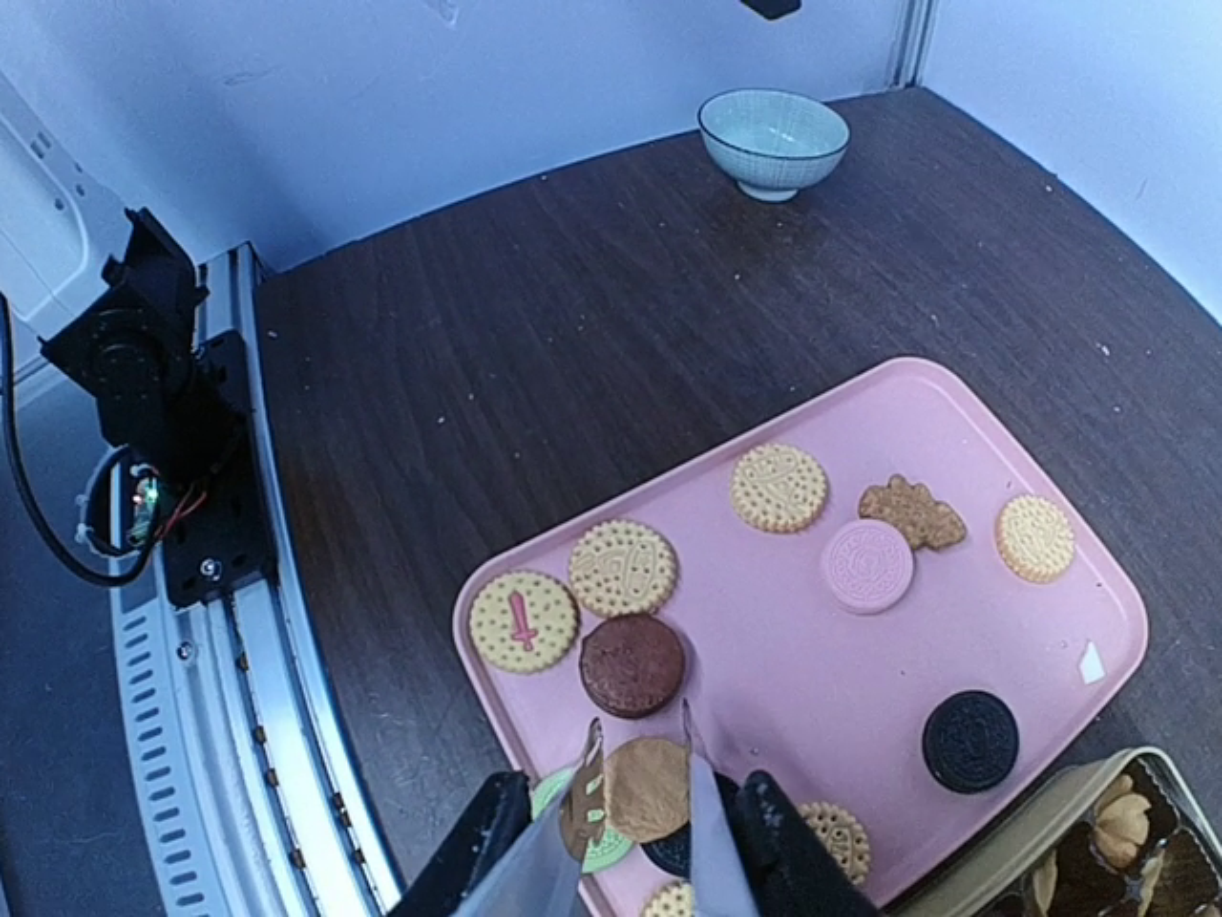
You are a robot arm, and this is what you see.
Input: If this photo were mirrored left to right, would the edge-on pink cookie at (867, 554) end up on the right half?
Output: no
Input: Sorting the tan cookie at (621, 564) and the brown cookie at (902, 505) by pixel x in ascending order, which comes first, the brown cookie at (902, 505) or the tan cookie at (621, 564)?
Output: the tan cookie
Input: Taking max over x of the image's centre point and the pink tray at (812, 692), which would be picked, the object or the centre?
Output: the object
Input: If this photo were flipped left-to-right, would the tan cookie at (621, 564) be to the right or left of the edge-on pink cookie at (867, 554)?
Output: right
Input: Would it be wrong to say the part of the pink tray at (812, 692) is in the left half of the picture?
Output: yes
